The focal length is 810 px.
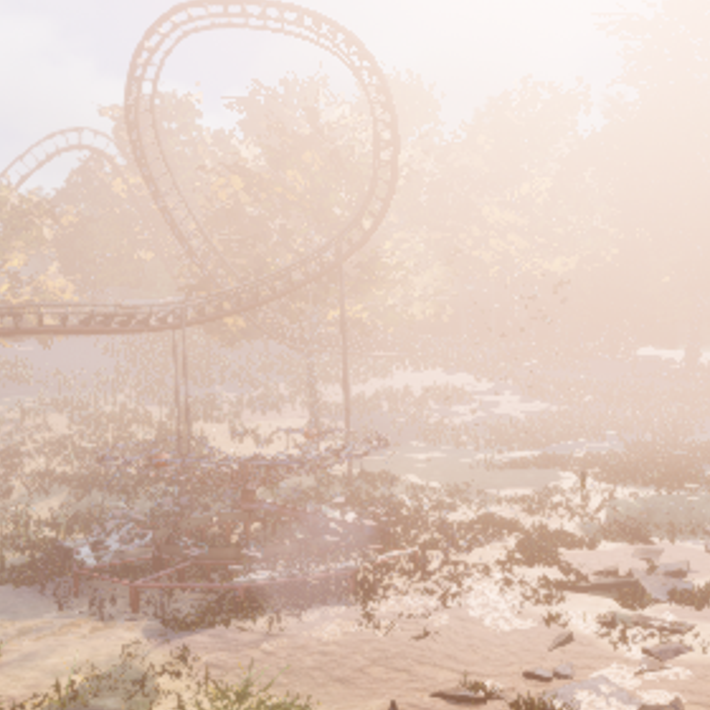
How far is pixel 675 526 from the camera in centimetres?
3050

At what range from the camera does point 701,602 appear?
21041mm

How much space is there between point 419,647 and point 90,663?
7.62 meters

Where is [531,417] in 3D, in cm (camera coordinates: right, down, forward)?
(1327, 482, 6048)

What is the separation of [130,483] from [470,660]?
28.2m

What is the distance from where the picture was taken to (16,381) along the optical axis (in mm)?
64940

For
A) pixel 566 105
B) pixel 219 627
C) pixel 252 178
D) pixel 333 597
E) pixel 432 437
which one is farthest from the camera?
pixel 566 105

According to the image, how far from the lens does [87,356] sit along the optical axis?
7486 cm

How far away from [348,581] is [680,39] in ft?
240

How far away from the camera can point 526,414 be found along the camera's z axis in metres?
63.1

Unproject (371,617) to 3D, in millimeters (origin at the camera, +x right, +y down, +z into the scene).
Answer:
(442, 6830, 20562)

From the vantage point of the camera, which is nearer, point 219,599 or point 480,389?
point 219,599

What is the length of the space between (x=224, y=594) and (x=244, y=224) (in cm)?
3553

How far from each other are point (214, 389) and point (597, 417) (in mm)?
31077

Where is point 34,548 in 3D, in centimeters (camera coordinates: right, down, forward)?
(-1233, 756, 3105)

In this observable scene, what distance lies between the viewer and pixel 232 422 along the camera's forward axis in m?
56.0

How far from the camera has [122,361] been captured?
74.1 metres

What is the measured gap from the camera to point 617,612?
69.1ft

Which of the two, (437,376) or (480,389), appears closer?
(480,389)

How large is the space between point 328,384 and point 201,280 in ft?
87.1

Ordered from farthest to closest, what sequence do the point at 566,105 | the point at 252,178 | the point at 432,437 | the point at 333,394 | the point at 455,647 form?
the point at 566,105 → the point at 333,394 → the point at 432,437 → the point at 252,178 → the point at 455,647

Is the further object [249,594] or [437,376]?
[437,376]

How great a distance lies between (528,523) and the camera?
31826mm
